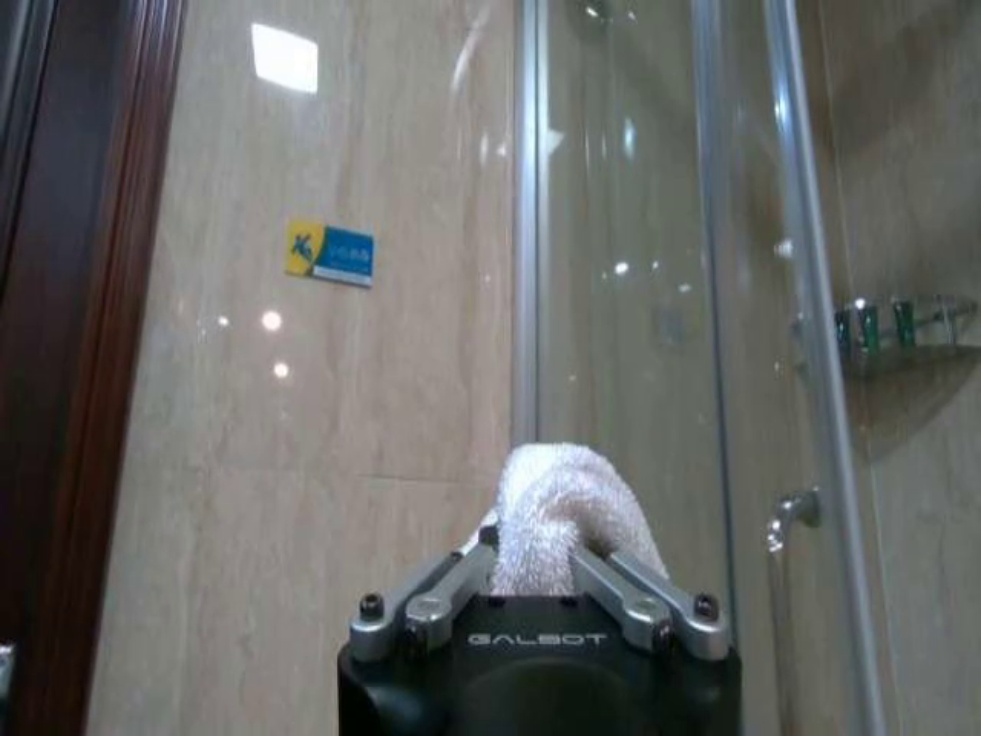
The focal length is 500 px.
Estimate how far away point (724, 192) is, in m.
0.475
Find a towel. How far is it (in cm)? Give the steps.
Pixel: (563, 499)
Opposite edges: (497, 525), (639, 509)
Size in pixels = √((639 − 497)² + (525 − 509)²) = 143 px
True size ≈ 5.5 cm
Distance from the camera = focal length × true size / size in pixels = 500 × 5.5 / 143 = 19.2 cm
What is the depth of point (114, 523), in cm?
57.7
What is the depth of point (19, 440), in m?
0.639
